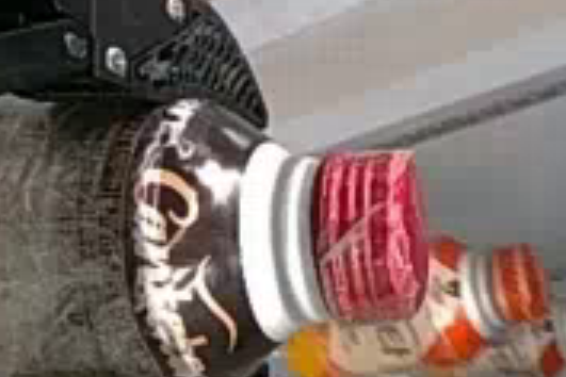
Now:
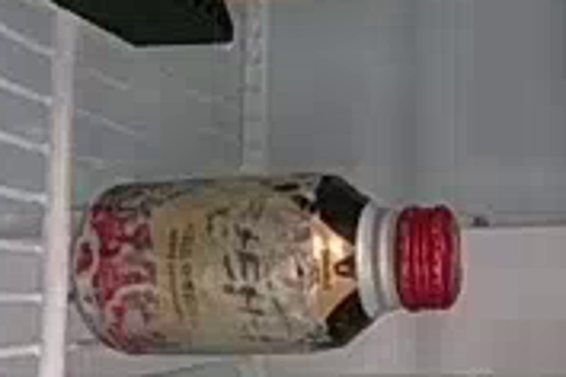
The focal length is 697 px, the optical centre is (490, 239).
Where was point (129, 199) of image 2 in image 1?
out of view
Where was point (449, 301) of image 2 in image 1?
out of view
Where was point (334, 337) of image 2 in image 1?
out of view
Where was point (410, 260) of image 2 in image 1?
out of view
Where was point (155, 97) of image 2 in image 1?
out of view
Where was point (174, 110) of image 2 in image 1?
out of view
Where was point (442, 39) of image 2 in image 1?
out of view
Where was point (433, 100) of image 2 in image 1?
out of view
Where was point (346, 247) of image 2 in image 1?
out of view
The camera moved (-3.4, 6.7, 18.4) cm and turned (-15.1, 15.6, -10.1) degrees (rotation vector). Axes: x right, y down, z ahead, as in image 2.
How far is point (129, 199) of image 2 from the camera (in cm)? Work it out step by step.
Match in image 1: out of view, so can't triangulate
Estimated depth ≈ 24.2 cm
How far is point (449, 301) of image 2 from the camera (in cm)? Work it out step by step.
Match in image 1: out of view, so can't triangulate
Estimated depth ≈ 24.3 cm
